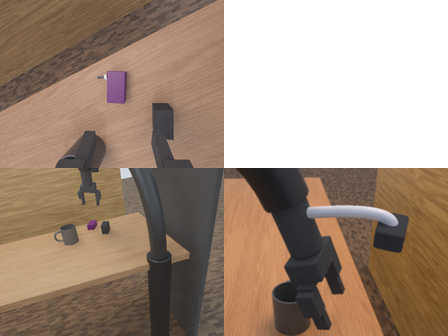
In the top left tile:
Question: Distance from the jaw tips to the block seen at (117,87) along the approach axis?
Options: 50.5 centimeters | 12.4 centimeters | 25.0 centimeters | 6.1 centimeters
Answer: 12.4 centimeters

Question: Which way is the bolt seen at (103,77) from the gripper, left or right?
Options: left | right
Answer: left

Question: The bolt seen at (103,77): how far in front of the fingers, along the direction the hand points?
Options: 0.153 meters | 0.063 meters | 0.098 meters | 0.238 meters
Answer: 0.153 meters

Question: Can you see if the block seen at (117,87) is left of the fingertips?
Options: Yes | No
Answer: Yes

